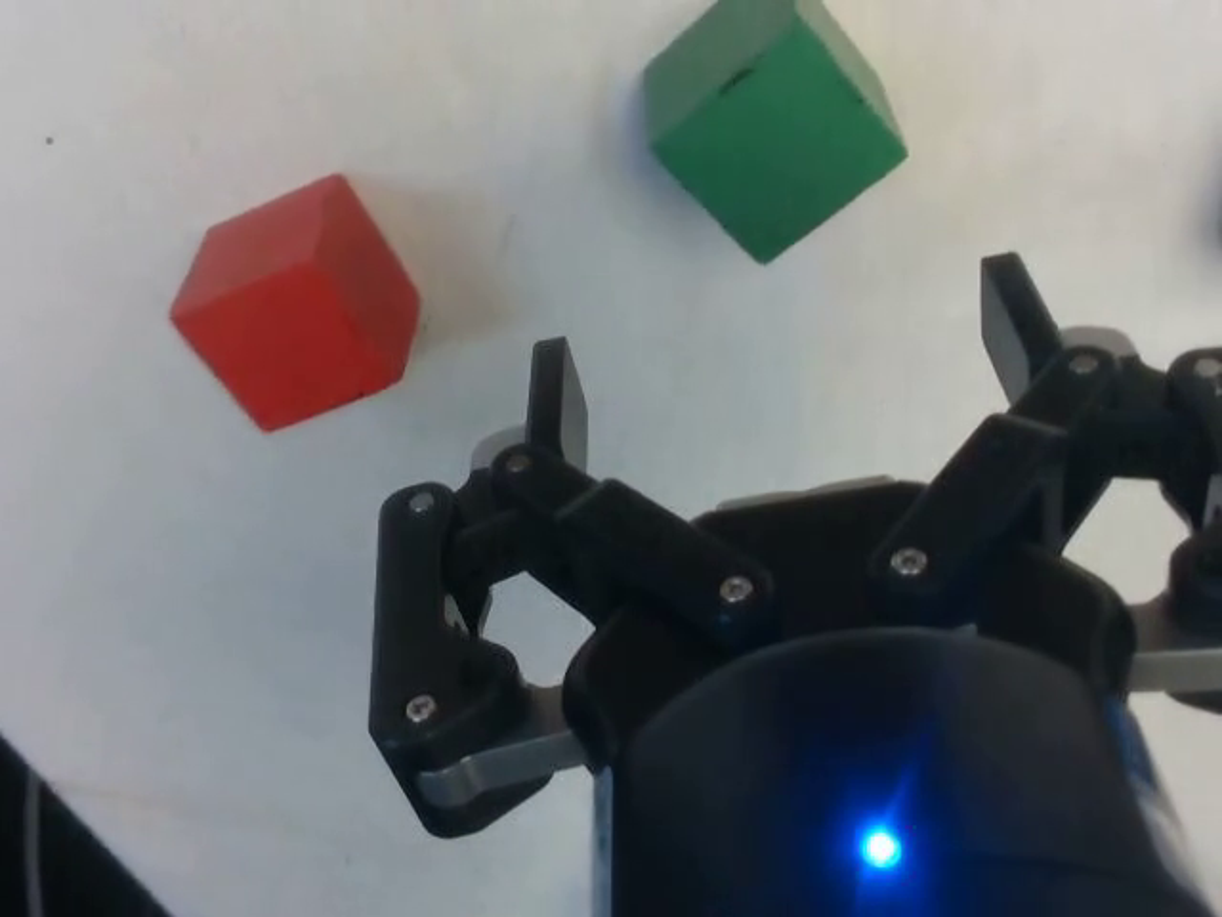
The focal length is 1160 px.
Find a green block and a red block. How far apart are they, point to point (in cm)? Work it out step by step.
Green block: pixel (770, 119), depth ≈ 29.1 cm
Red block: pixel (298, 304), depth ≈ 32.9 cm
Offset across the image ≈ 13.4 cm
Depth offset = 32.9 - 29.1 = 3.8 cm
Distance = √(offset across the image² + depth offset²) = √(13.4² + 3.8²) = 13.9 cm
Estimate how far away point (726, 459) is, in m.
0.435
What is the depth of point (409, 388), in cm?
41.2
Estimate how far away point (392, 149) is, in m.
0.352
